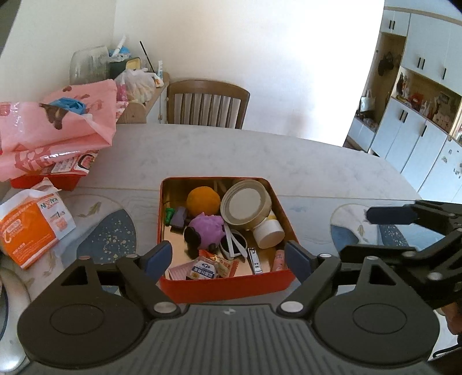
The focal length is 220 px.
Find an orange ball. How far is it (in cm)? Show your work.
Location: (204, 199)
Opposite edges: (186, 203), (220, 199)
Apparent size = sqrt((220 - 186)^2 + (203 - 199)^2) = 34 px
True size: about 5.2 cm
Distance from the camera = focal length * true size / apparent size = 220 * 5.2 / 34 = 33.6 cm
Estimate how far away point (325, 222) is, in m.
0.404
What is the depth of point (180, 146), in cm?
54.0
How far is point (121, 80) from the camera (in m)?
0.563
